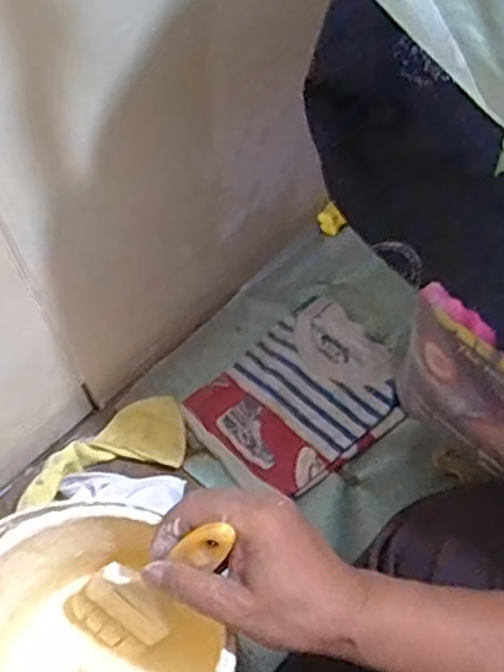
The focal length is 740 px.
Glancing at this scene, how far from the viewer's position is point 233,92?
659 mm

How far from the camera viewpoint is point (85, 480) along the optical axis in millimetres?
680

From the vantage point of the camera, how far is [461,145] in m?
0.376

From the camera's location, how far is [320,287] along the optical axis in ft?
2.758

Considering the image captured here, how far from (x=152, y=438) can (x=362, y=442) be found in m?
0.204

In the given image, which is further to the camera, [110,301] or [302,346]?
[302,346]

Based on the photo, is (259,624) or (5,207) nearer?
(259,624)

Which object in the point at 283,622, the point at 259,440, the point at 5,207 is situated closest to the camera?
the point at 283,622

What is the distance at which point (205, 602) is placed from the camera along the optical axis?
39.4 cm

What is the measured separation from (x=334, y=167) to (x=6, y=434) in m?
0.417

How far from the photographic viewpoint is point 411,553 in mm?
492

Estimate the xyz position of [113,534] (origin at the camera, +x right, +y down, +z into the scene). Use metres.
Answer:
(-0.096, 0.138, 0.511)

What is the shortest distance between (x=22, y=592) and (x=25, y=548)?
57 mm

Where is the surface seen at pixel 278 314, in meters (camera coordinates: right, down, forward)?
(0.030, -0.022, 0.813)

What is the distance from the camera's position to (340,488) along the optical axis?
680 mm

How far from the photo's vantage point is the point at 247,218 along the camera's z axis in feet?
2.563

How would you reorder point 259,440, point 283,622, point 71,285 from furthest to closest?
point 259,440 → point 71,285 → point 283,622

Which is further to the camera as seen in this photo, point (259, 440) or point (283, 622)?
point (259, 440)

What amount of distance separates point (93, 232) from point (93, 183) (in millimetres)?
46

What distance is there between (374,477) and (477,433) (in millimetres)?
183

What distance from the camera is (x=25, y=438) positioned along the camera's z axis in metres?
0.703

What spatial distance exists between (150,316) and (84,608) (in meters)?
0.319

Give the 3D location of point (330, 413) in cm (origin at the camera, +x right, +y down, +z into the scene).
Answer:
(7.8, 7.8, 71.8)
